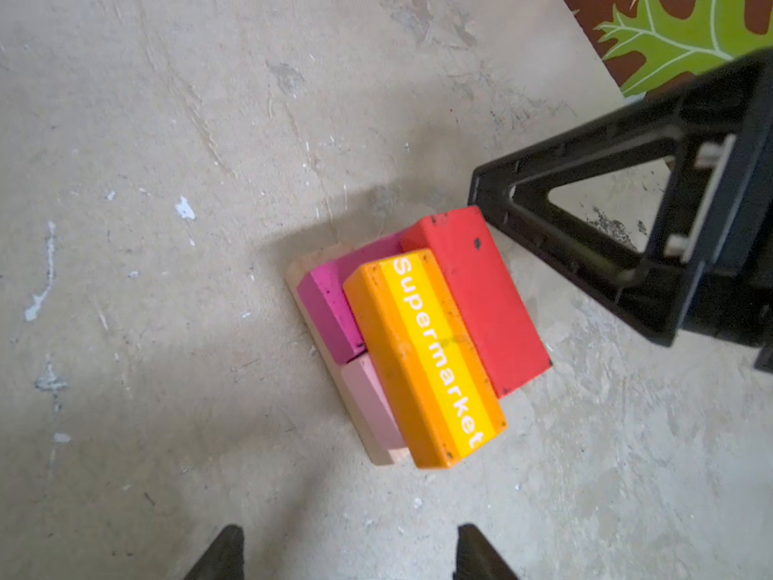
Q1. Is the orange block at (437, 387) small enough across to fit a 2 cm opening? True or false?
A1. False.

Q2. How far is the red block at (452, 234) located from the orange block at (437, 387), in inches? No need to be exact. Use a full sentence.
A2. The real-world distance between the red block at (452, 234) and the orange block at (437, 387) is approximately 2 in.

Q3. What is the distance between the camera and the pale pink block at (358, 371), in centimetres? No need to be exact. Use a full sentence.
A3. The estimated depth of the pale pink block at (358, 371) from the camera is 12 cm.

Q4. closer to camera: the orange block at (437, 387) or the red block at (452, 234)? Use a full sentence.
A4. Depth-wise, of the orange block at (437, 387) and the red block at (452, 234), the nearer is the orange block.

